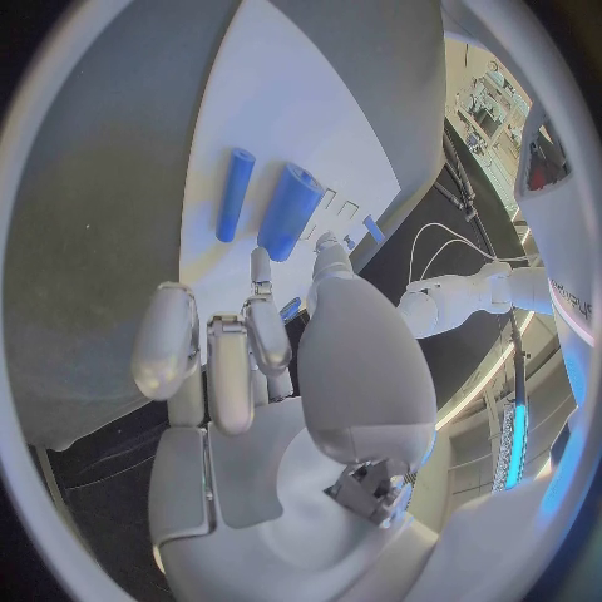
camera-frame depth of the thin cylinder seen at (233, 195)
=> ~0.085 m
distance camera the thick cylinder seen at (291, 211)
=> ~0.111 m
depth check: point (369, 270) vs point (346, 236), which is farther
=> Point (369, 270)
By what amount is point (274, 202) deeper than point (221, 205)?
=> ~0.024 m
